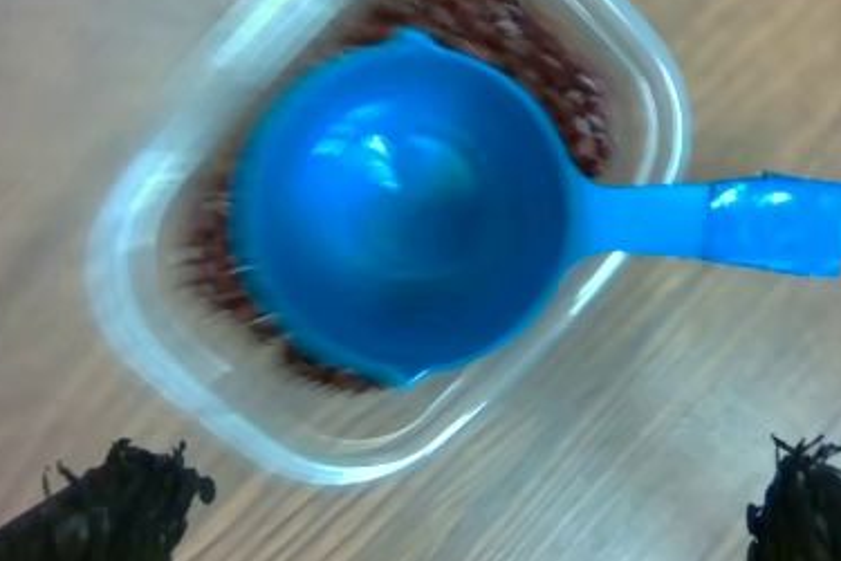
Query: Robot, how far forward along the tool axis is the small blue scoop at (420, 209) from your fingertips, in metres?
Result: 0.137 m
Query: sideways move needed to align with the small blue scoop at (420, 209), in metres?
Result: 0.019 m to the left
